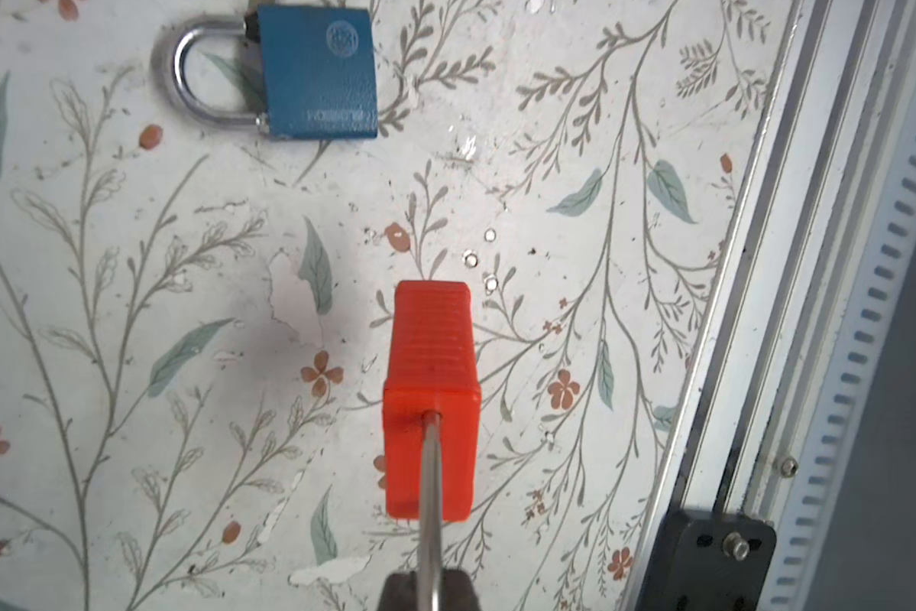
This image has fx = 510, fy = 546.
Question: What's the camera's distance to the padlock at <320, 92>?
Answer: Around 6.3 in.

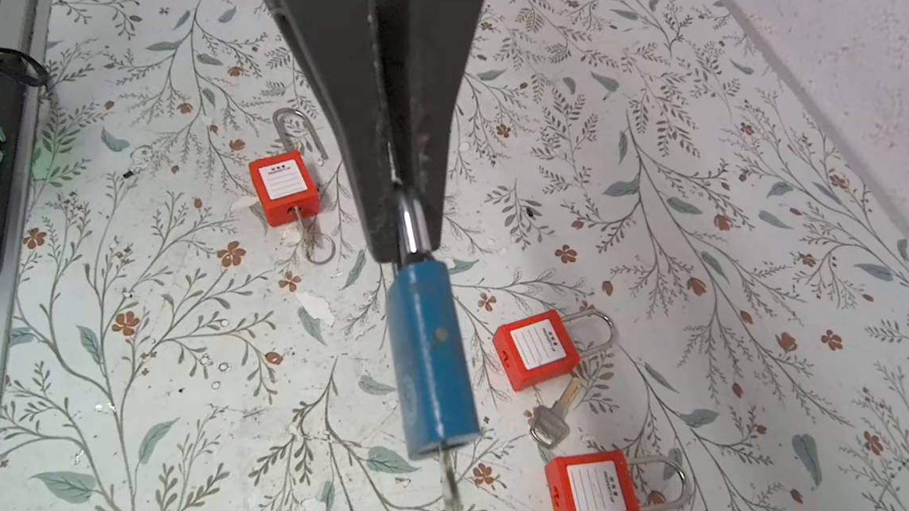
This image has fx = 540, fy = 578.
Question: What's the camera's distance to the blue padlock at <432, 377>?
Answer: Around 4.1 in.

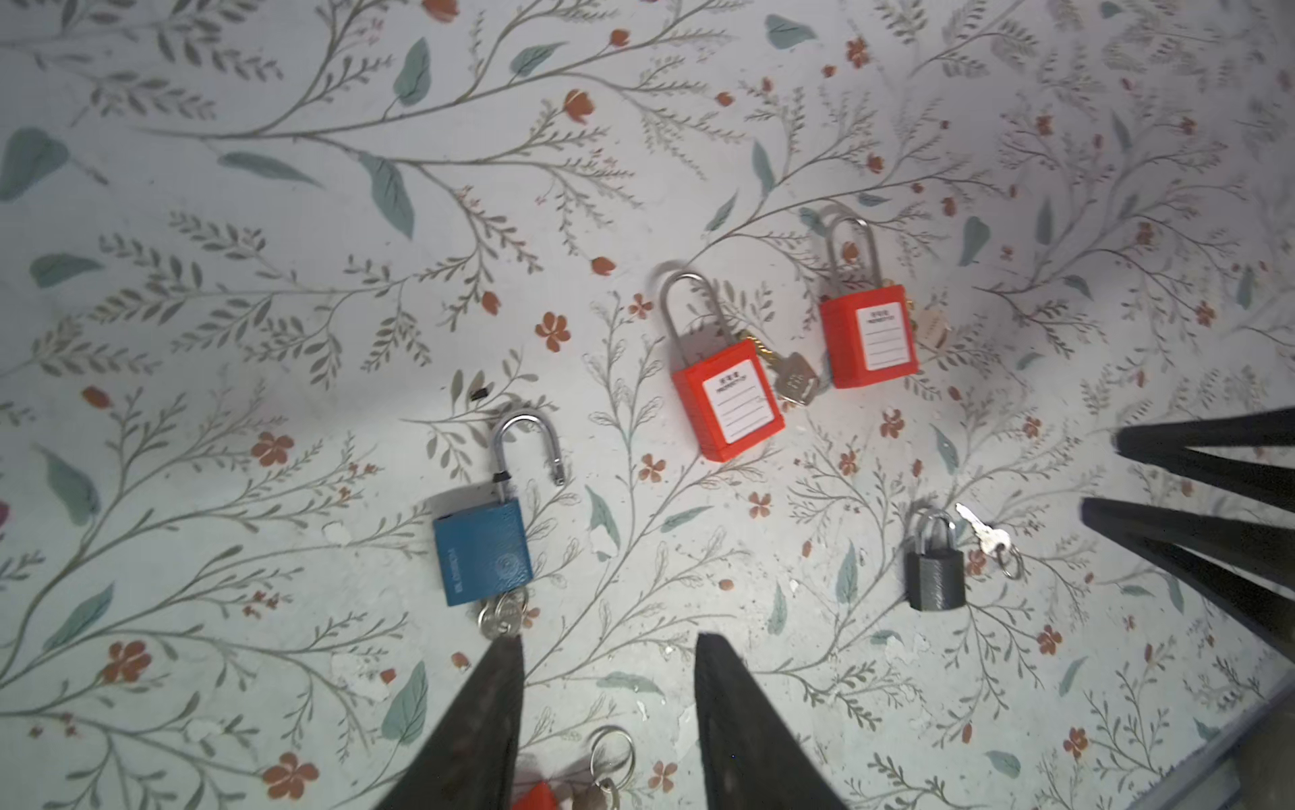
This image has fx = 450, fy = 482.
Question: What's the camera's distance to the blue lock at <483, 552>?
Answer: Around 7.6 in.

